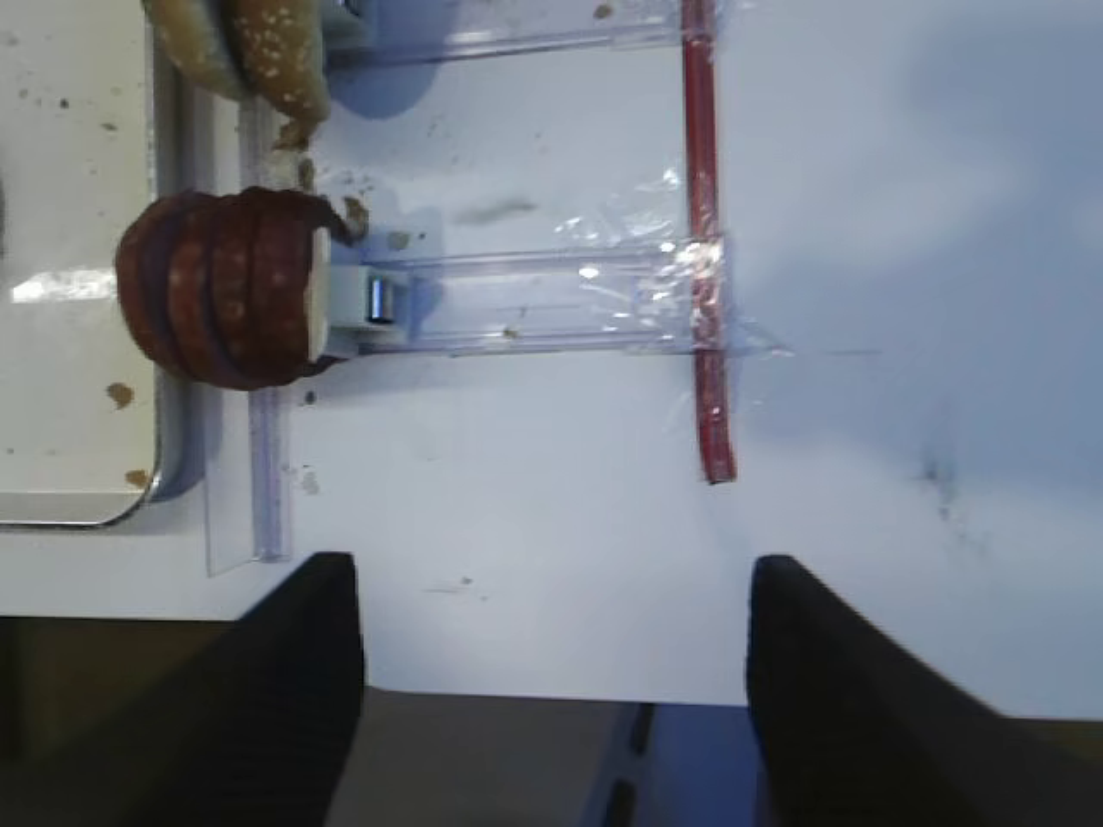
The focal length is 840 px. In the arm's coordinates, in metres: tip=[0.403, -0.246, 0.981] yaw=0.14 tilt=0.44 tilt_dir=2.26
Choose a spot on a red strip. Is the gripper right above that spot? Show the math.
Red strip: pixel (717, 421)
Where the gripper would land: (672, 480)
Offset right in the picture ≈ 0.015 m
Offset up in the picture ≈ 0.021 m
Picture right, in the arm's axes = (cos(yaw), sin(yaw)) = (cos(0.14), sin(0.14)) = (0.990, 0.140)
Picture up, in the arm's axes = (-sin(yaw), cos(yaw)) = (-0.140, 0.990)
Move = offset right × picture right + offset up × picture up = 0.015 × (0.990, 0.140) + 0.021 × (-0.140, 0.990) = (0.012, 0.023) m
Goal = tip + move = (0.403, -0.246) + (0.012, 0.023) = (0.415, -0.223) m
Distance to move = √(0.012² + 0.023²) = 0.026 m
Lined up (within 0.02 m)? 0.026 ≥ 0.02, so no
